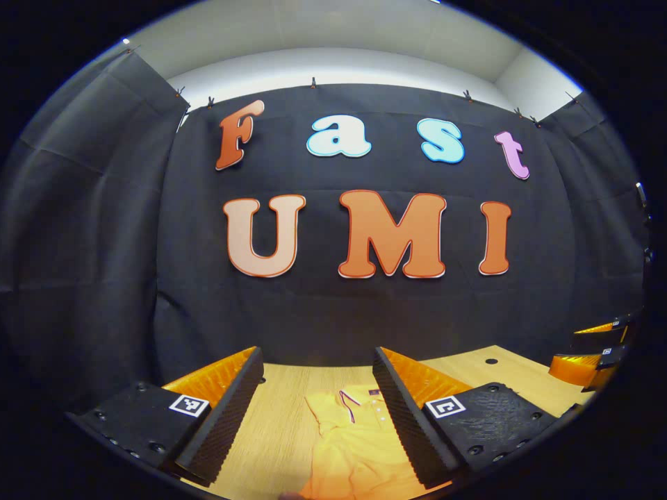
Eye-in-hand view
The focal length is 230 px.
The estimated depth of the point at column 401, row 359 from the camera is 12 cm.
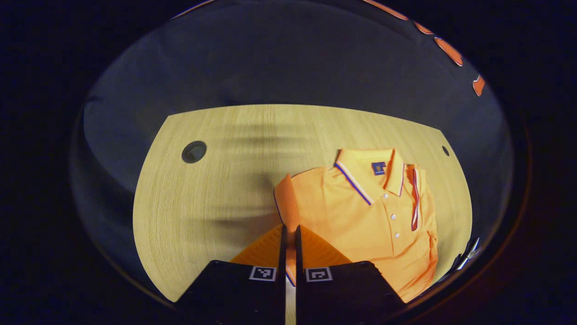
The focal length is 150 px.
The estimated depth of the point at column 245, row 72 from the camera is 25 cm.
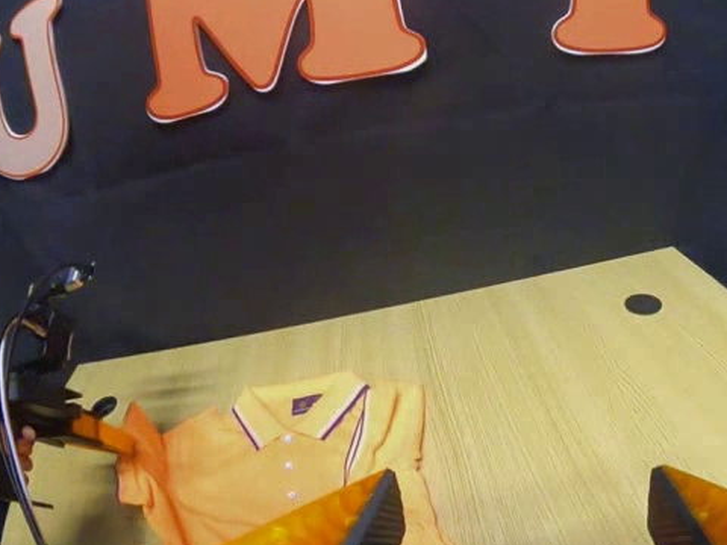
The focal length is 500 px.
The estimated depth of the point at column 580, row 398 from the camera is 47 cm.
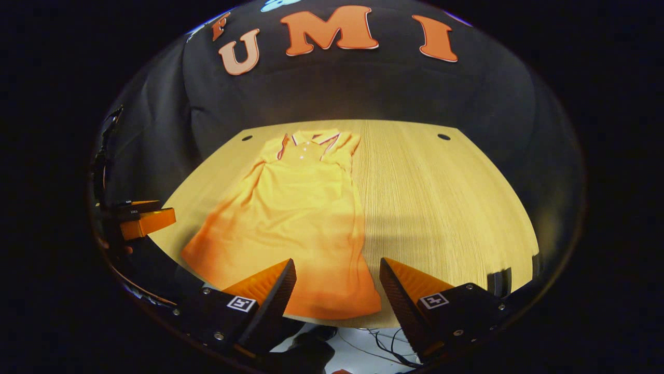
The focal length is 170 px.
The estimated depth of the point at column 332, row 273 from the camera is 20 cm.
